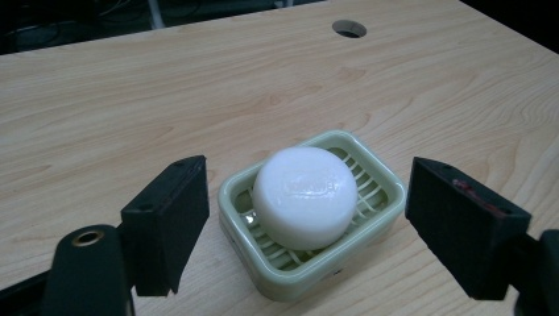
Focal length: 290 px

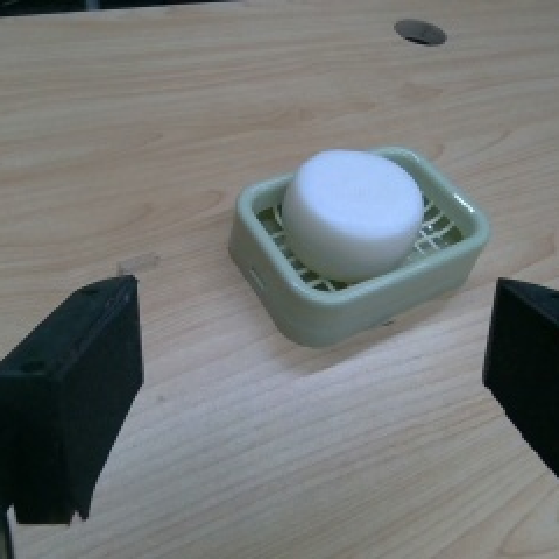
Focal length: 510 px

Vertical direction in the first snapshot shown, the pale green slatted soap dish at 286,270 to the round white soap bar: up.
